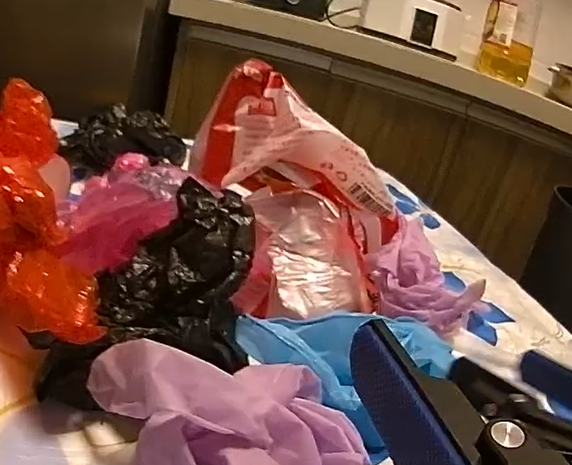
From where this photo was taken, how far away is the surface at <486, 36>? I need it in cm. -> 124.8 cm
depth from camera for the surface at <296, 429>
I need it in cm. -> 16.2 cm
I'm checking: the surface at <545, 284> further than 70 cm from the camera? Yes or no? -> no
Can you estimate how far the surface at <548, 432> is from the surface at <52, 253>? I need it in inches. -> 7.8 in
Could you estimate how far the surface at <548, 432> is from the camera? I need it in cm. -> 14.7 cm
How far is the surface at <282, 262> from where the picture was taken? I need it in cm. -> 24.9 cm
